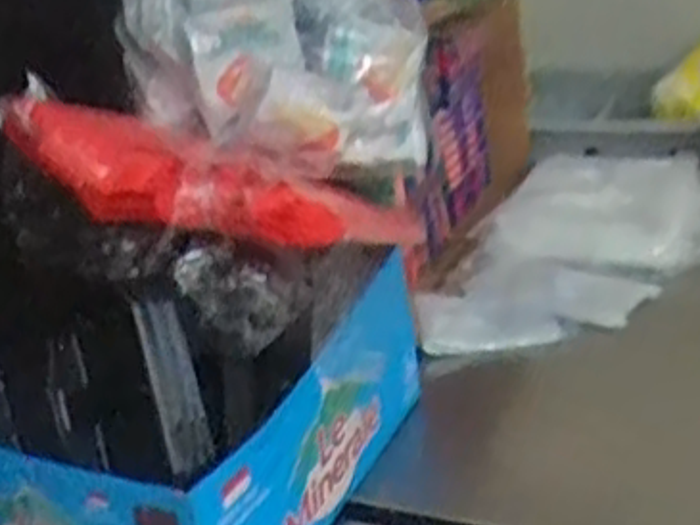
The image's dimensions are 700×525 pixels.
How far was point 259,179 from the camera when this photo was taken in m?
0.731

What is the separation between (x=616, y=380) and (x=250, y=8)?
0.621m

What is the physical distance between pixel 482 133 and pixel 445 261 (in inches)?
6.64

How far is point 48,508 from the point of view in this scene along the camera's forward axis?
2.595ft

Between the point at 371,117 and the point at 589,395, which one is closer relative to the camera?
the point at 371,117

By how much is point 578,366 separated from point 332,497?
41.0 cm

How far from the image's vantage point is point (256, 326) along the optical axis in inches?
31.64

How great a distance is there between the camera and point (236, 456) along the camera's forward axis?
778 mm

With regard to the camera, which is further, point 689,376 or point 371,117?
point 689,376

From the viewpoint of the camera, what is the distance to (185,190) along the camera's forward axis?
735 mm

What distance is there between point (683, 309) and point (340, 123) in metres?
0.509

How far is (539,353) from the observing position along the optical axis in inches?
46.22

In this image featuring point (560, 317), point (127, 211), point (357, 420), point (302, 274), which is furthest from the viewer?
point (560, 317)

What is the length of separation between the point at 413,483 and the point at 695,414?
343mm

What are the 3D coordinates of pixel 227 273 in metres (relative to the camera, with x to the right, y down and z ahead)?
(-0.089, 0.008, 0.792)

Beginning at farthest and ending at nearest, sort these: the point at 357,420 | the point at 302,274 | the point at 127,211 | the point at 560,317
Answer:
the point at 560,317
the point at 357,420
the point at 302,274
the point at 127,211

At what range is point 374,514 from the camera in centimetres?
92.5

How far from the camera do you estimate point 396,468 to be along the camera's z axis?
1297 millimetres

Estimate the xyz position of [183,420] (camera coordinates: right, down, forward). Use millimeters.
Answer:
(-116, 110, 758)

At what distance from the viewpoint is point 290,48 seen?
86.7cm

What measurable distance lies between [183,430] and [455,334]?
47.1cm

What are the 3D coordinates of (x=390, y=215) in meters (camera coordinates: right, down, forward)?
(0.038, -0.044, 1.020)

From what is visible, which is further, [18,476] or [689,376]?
[689,376]
